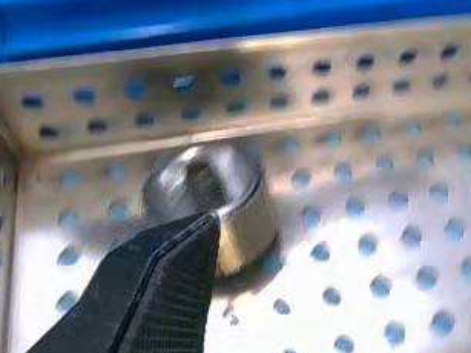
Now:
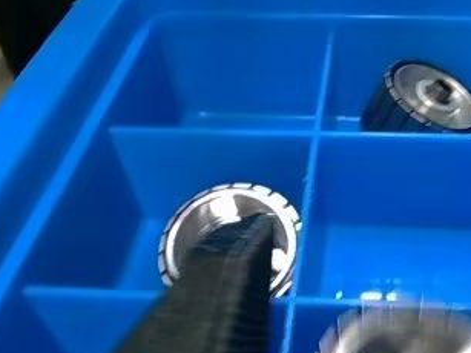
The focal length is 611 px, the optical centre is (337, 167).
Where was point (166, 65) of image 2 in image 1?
out of view
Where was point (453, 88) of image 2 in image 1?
out of view
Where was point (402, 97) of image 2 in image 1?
out of view
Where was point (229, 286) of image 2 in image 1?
on the gripper
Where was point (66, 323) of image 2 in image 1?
out of view
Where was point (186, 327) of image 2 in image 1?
on the gripper
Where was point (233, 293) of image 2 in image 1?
on the gripper
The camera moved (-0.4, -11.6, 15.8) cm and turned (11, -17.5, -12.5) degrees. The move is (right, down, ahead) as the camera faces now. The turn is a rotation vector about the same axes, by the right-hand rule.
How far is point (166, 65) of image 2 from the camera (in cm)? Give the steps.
Same point in image 1: out of view, so can't triangulate
Estimated depth ≈ 19.2 cm
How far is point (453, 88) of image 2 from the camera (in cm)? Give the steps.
Same point in image 1: out of view, so can't triangulate
Estimated depth ≈ 18.5 cm
